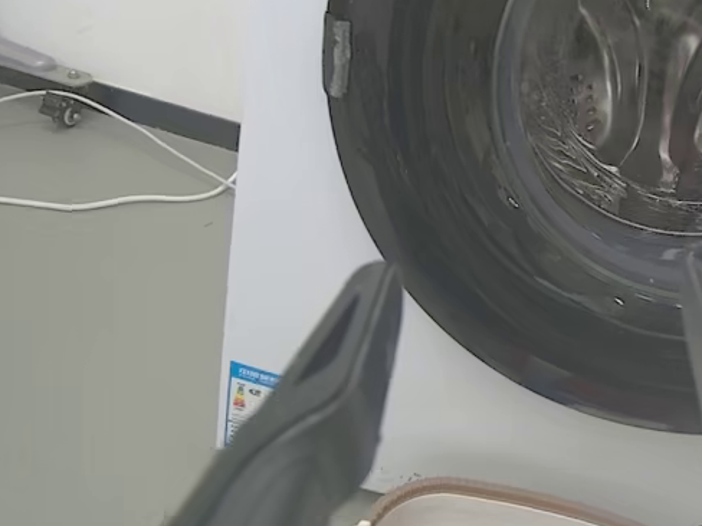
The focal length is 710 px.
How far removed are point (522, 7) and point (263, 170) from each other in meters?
0.214

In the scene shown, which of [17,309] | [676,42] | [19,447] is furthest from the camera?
[17,309]

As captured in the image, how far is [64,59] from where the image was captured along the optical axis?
4.089ft

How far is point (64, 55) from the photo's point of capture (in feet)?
4.080

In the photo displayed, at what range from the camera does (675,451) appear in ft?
1.806

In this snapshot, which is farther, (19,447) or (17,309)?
(17,309)

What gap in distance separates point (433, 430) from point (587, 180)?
25.9cm

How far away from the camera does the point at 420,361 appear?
57.8 centimetres

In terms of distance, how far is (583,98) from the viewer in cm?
46.4

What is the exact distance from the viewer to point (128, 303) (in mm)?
914

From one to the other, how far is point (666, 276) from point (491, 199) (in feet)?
0.470

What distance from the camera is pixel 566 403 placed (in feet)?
1.666

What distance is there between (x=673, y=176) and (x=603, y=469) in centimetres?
26.9

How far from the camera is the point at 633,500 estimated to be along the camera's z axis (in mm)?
595

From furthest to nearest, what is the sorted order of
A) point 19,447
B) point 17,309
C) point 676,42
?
1. point 17,309
2. point 19,447
3. point 676,42

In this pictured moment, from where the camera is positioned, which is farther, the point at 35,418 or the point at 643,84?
the point at 35,418

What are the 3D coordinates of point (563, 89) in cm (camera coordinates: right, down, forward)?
(14.0, -11.9, 46.1)

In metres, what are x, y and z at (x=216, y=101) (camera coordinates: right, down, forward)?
(-0.203, -0.255, 1.204)

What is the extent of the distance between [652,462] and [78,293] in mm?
669

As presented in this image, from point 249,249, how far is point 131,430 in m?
0.288

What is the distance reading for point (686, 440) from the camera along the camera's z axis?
54.1 centimetres

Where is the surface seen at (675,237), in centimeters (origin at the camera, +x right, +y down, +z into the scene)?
(23.8, -1.8, 49.2)

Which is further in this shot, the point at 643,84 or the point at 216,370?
the point at 216,370
